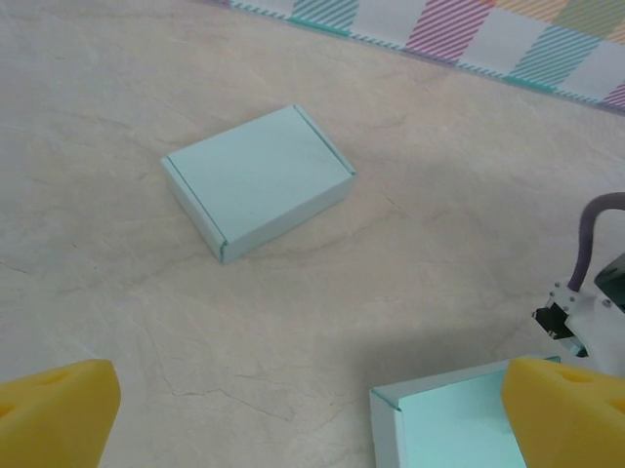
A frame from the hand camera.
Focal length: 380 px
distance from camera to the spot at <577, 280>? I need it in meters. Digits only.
0.270
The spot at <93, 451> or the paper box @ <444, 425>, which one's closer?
spot at <93, 451>
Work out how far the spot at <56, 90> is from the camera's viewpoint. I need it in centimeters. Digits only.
39.3
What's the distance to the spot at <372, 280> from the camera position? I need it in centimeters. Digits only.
37.7
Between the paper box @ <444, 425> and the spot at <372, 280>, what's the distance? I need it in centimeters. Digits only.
14.3
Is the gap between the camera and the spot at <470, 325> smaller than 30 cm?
no
